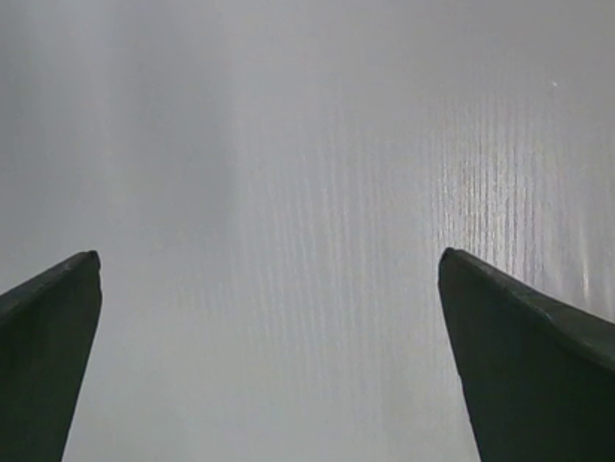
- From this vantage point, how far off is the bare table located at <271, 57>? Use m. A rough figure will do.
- 0.27 m
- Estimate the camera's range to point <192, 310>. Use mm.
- 293 mm
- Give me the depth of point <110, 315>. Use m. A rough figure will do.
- 0.29 m
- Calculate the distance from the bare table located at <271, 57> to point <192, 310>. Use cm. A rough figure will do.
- 13 cm
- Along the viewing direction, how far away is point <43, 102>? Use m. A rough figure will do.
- 0.27 m
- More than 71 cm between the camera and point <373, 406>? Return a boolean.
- False
